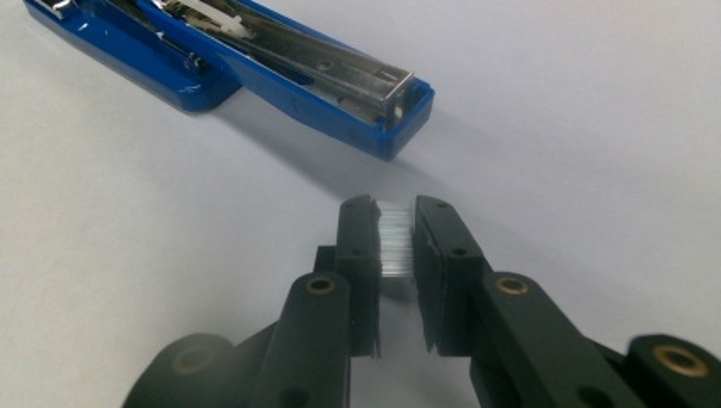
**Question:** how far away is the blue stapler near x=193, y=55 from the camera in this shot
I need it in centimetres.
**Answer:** 14.0 cm.

